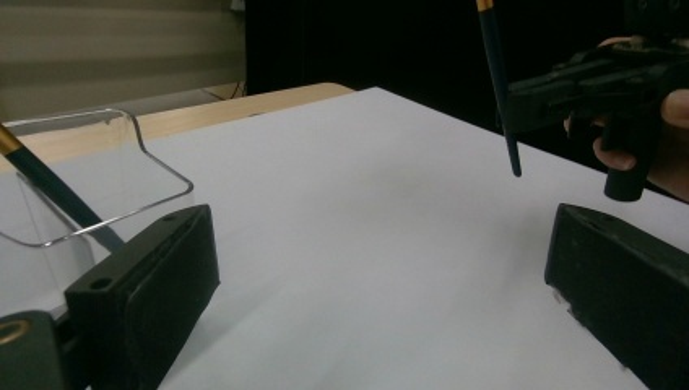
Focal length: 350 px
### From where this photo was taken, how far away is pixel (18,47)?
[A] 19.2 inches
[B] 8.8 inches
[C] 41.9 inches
C

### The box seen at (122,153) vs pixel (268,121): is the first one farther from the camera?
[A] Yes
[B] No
B

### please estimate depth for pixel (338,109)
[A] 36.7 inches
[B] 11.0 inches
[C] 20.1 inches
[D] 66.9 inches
C

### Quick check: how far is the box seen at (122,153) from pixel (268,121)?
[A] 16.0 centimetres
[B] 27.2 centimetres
B

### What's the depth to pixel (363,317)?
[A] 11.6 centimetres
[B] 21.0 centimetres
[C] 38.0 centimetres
B

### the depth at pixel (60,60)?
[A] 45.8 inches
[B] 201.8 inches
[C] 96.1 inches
A

